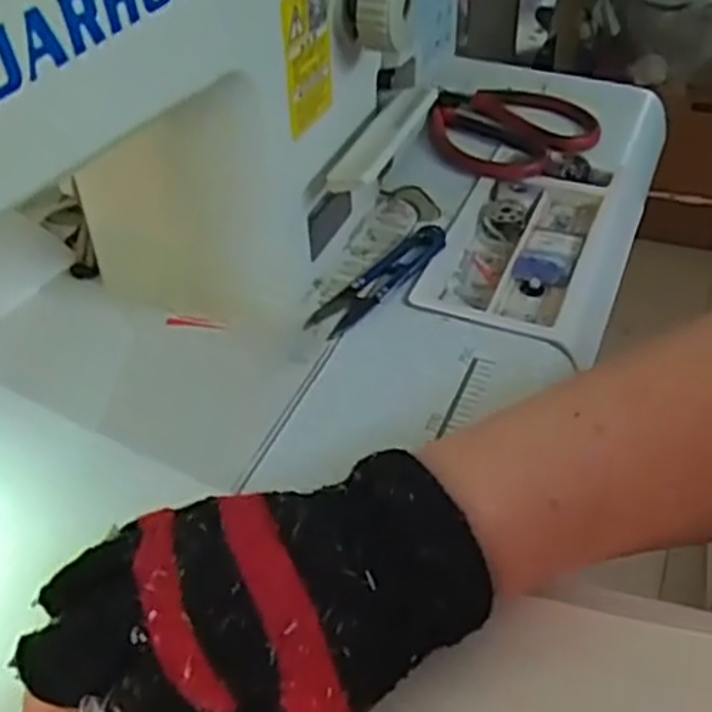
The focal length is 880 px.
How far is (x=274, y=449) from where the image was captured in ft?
1.304

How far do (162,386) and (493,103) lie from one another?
340 mm

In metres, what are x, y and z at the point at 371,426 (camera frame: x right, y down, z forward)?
(0.007, 0.033, 0.407)

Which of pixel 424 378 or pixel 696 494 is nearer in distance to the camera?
pixel 696 494

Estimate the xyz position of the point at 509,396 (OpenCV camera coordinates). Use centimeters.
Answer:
(7.5, 2.0, 42.4)

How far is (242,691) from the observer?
0.820ft

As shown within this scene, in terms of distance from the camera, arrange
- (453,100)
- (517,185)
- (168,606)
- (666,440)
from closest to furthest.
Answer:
1. (168,606)
2. (666,440)
3. (517,185)
4. (453,100)

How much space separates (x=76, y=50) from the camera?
0.279 m

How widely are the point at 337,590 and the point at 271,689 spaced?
34 millimetres

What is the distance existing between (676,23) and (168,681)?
6.208 feet

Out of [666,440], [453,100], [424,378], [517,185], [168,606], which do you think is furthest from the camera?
[453,100]

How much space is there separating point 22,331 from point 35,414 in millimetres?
114

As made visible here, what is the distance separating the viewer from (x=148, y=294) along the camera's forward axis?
477 mm

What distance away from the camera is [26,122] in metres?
0.264

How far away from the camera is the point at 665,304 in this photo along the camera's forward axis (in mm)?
1709

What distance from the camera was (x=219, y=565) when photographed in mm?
262

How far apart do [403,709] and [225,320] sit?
0.238m

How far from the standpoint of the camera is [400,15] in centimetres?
43.1

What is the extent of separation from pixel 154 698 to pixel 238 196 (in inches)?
9.87

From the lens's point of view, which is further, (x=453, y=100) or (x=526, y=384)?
(x=453, y=100)

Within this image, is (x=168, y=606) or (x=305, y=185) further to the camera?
(x=305, y=185)

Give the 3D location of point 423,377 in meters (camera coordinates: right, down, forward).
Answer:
(0.033, 0.011, 0.431)

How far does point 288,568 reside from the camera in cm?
26.5
